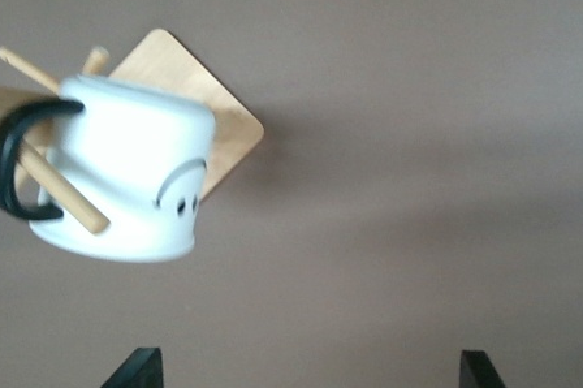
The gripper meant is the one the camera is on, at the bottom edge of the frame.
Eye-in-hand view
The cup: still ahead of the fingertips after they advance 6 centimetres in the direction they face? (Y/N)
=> Y
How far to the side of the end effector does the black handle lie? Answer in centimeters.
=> Left by 15.2 centimetres
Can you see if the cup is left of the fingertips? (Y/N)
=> Y
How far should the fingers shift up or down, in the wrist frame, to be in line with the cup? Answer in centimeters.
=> Up by 7.5 centimetres
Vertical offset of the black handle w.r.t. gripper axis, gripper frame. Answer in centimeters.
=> Up by 6.9 centimetres
